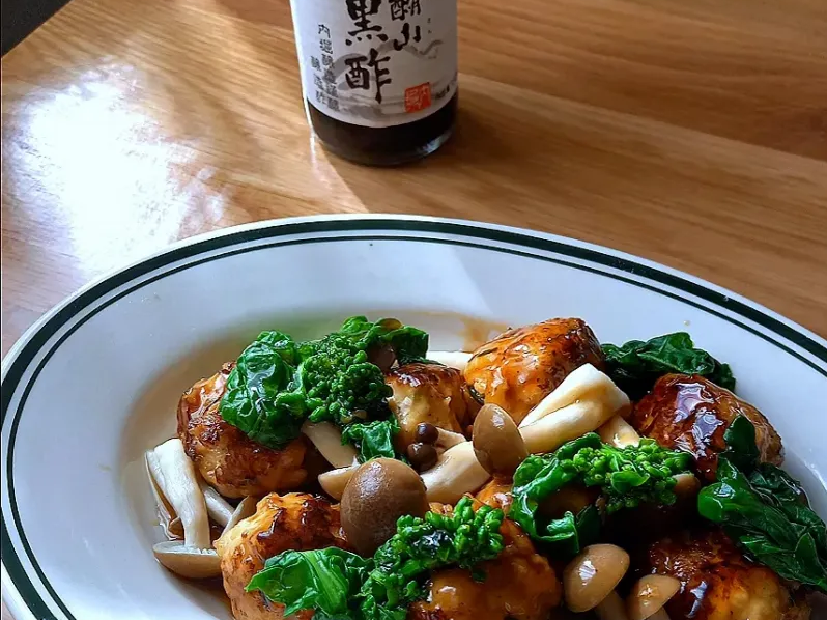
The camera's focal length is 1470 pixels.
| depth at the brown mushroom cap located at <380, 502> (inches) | 14.0 |
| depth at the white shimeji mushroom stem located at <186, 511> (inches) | 15.5 |
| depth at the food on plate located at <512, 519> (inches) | 14.3 |
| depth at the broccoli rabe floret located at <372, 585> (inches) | 13.8 |
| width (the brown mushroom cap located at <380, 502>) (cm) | 2.4 |
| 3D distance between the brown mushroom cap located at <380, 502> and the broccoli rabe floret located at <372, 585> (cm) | 2.1 |
